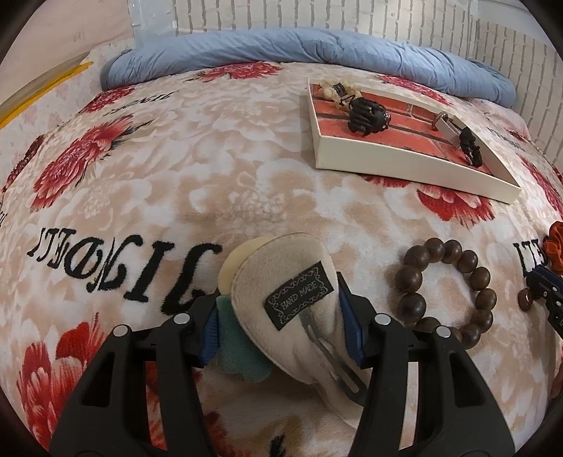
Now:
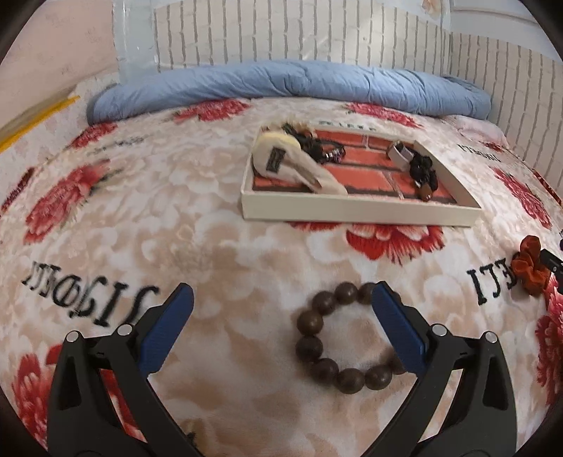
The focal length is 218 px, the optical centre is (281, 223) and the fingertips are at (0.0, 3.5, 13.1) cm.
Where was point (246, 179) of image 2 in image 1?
[317, 123]
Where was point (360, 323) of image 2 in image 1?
[446, 281]
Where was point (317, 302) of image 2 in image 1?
[414, 257]
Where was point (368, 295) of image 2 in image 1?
[454, 253]
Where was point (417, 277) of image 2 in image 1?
[481, 242]
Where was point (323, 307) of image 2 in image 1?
[420, 262]
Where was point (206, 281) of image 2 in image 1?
[282, 234]
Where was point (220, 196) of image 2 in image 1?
[279, 145]
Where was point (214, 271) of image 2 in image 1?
[290, 223]
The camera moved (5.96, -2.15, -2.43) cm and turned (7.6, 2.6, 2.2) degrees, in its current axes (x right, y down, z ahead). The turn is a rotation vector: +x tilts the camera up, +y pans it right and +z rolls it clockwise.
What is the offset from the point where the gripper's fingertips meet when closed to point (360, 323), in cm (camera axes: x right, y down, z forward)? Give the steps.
Match in image 1: (446, 281)
Lens distortion: too large to triangulate
Depth ≈ 14.8 cm
Right of the camera ≈ 6.1 cm
Down from the camera ≈ 7.7 cm
From the fingertips = (right, down, depth) - fingertips = (6.1, 7.7, 14.8) - (0.0, 3.5, 13.1) = (6.1, 4.2, 1.7) cm
Between the fingers? no
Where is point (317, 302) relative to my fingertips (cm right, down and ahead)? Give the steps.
Match in image 1: (414, 257)
Lens distortion: too large to triangulate
Depth ≈ 15.1 cm
Right of the camera ≈ 2.6 cm
Down from the camera ≈ 5.7 cm
From the fingertips = (right, down, depth) - fingertips = (2.6, 5.7, 15.1) - (0.0, 3.5, 13.1) = (2.6, 2.2, 2.0) cm
Between the fingers? no
